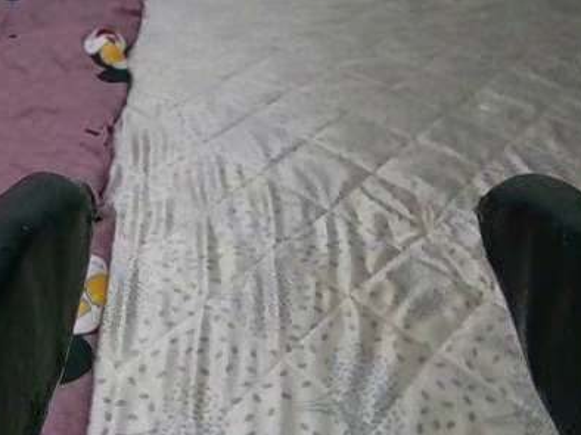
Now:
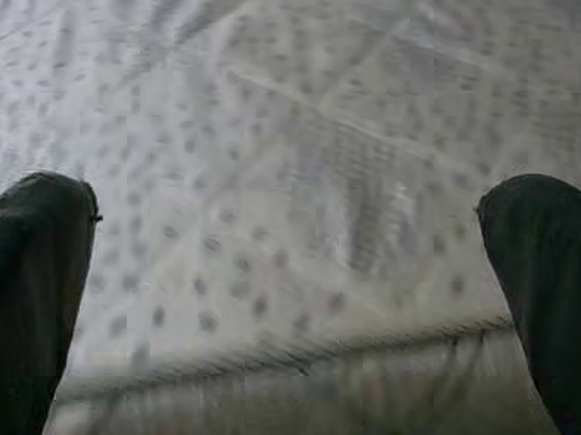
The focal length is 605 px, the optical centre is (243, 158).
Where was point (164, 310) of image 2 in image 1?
out of view
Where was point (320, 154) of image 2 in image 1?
out of view
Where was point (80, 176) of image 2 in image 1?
out of view
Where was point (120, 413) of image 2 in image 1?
out of view
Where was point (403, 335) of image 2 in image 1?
out of view
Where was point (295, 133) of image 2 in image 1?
out of view
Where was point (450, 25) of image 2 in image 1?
out of view
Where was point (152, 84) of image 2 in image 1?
out of view
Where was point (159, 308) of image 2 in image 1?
out of view
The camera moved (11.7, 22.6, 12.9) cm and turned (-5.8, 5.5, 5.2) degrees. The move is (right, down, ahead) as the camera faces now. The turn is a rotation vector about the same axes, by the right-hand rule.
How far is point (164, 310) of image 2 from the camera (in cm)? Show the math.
Match in image 1: out of view, so can't triangulate
Depth: about 24.8 cm
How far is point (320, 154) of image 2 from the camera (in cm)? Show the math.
Match in image 1: out of view, so can't triangulate
Depth: about 31.4 cm
